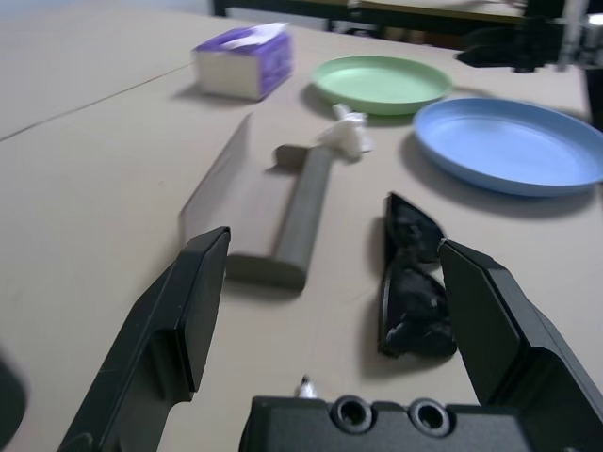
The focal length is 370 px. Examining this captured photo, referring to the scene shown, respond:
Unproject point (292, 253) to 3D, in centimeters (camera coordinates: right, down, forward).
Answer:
(-0.3, 1.9, 24.4)

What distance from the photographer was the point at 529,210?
31.9cm

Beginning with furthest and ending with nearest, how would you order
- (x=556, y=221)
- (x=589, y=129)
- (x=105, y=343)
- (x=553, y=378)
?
1. (x=589, y=129)
2. (x=556, y=221)
3. (x=105, y=343)
4. (x=553, y=378)

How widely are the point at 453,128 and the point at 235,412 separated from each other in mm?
392

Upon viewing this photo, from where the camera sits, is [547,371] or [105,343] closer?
[547,371]

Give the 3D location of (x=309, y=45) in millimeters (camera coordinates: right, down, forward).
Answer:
(26, -354, 732)

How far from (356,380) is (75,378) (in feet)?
0.511

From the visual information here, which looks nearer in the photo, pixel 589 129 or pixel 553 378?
pixel 553 378

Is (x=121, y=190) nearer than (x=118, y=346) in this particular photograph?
No

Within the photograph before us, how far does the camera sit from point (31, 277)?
0.269 m

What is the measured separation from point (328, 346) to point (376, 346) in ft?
0.093

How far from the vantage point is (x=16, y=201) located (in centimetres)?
34.7

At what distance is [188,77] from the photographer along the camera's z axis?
1.940ft

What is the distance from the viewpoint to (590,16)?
1.465ft

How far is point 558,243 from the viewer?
0.285 meters

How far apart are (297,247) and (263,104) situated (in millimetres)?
317

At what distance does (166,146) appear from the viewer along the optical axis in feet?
1.394

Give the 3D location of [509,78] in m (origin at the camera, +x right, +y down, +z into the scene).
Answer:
(0.338, -0.231, 0.580)

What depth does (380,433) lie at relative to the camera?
53 mm

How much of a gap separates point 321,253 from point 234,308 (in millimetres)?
78

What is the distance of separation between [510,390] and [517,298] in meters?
0.021

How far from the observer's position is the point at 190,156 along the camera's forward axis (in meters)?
0.403

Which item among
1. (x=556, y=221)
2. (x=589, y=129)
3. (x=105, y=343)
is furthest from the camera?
(x=589, y=129)
